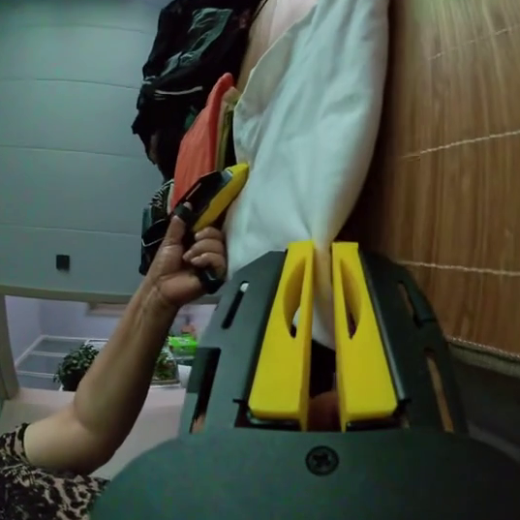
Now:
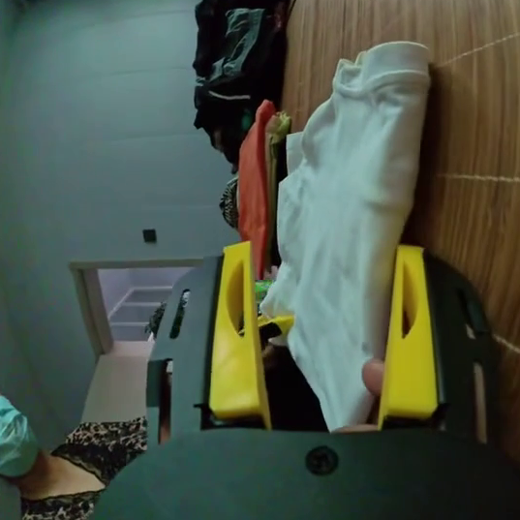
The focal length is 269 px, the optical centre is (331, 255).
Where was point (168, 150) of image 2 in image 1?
[94, 169]
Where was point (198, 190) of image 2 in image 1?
[120, 216]
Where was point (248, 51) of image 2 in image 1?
[209, 44]
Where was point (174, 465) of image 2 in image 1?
on the gripper
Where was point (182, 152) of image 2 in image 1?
[108, 173]
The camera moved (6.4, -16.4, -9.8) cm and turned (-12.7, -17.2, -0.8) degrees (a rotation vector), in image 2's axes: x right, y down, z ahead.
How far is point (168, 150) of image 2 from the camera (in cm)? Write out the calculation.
Same point in image 1: (94, 169)
Lens distortion: too large to triangulate
Estimated depth ≈ 179.6 cm
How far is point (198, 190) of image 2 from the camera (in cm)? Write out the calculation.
Same point in image 1: (120, 216)
Lens distortion: too large to triangulate
Estimated depth ≈ 193.8 cm
